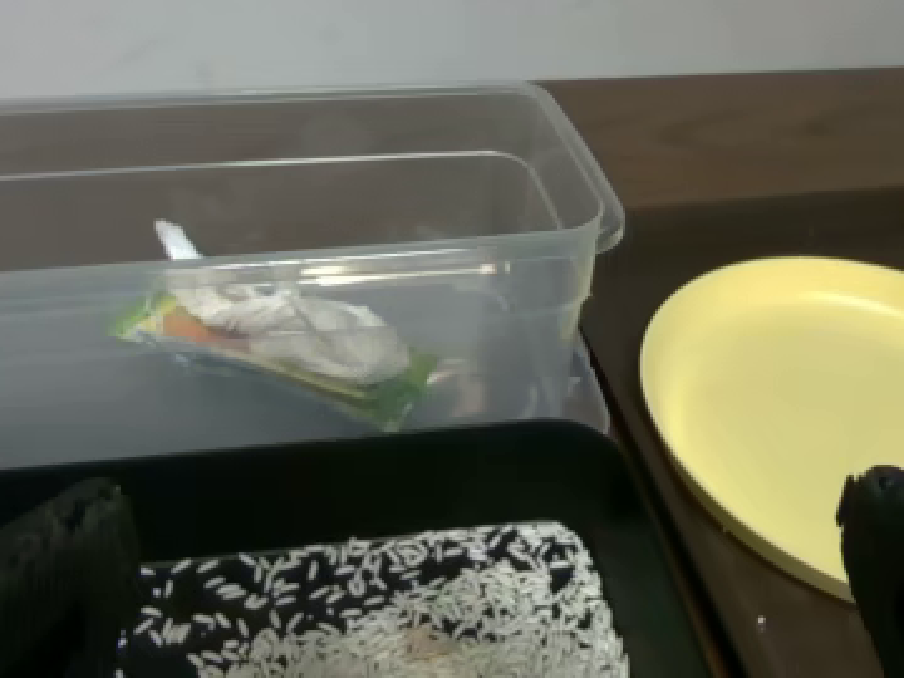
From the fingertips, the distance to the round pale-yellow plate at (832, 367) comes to 299 mm.
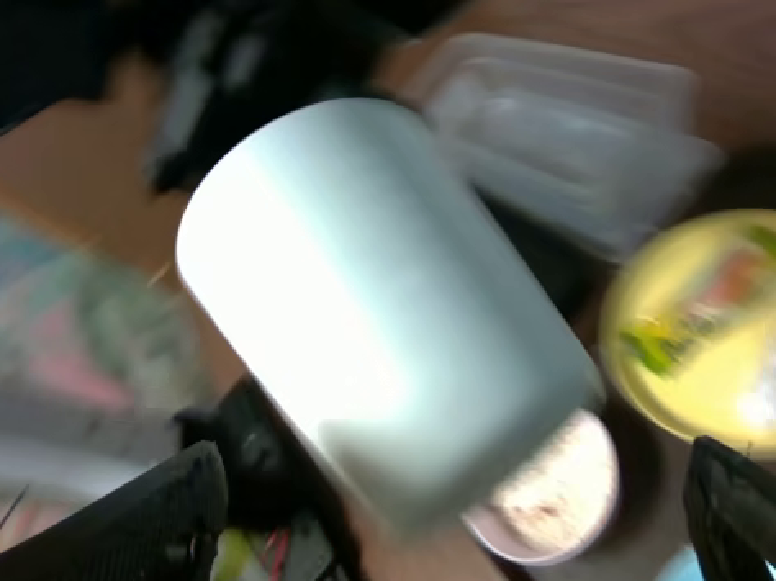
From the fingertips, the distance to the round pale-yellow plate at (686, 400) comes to 342 mm.
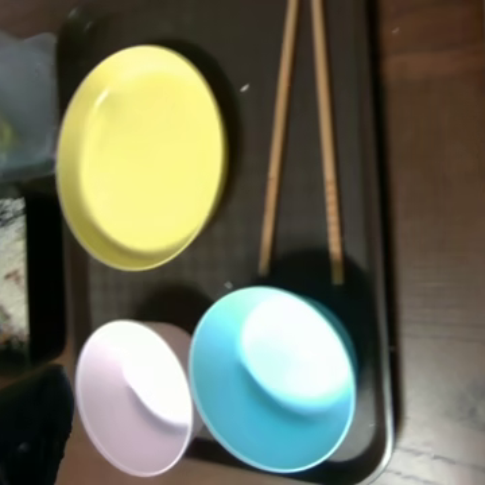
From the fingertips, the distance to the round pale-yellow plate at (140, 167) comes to 326 mm.
